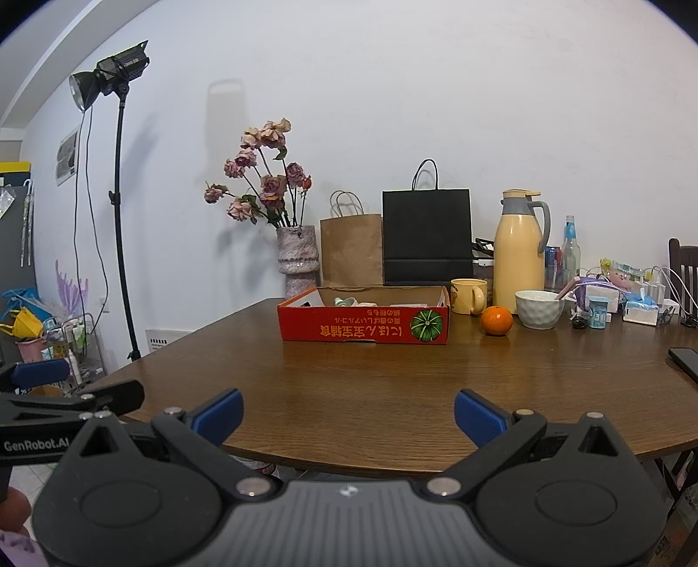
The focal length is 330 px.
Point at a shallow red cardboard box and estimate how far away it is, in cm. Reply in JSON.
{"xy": [401, 317], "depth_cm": 57.7}
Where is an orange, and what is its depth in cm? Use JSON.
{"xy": [495, 319], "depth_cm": 58.5}
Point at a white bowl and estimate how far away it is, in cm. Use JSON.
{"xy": [539, 309], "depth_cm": 59.2}
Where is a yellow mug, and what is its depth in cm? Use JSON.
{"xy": [469, 294], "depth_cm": 75.6}
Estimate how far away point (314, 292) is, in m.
0.814
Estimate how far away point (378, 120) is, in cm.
92.6
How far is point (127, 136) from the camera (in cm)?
118.7
